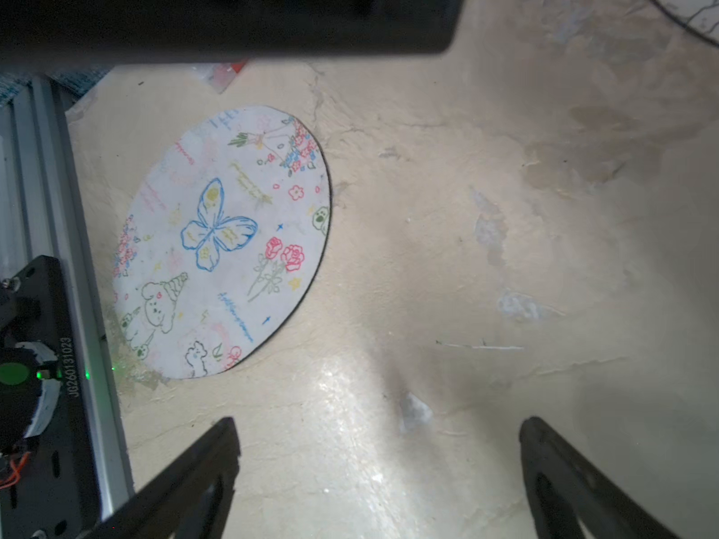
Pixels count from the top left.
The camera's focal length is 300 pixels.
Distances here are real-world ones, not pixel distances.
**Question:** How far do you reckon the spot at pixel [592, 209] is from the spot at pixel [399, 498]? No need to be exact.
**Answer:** About 16 cm apart.

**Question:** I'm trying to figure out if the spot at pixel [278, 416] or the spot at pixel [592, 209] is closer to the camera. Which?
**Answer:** The spot at pixel [592, 209] is nearer the lens.

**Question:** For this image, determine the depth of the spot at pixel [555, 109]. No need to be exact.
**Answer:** The spot at pixel [555, 109] sits about 15 cm away.

